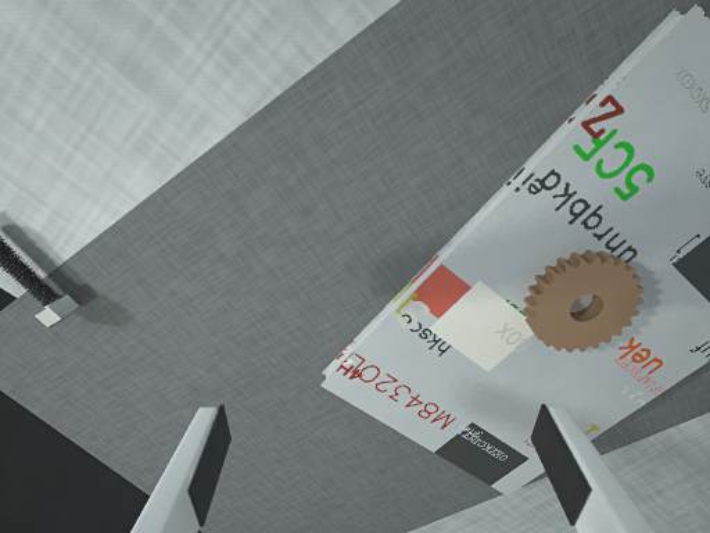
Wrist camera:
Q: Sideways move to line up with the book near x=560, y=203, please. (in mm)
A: 76 mm right
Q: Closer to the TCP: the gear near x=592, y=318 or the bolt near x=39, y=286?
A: the gear
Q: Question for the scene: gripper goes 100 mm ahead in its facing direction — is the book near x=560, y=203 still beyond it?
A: no
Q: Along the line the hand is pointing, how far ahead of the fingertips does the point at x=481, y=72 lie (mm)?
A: 75 mm
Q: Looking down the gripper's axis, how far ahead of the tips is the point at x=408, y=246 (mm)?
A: 71 mm
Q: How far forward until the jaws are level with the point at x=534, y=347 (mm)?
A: 58 mm
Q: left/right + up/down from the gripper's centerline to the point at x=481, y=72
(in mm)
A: 40 mm right and 102 mm up
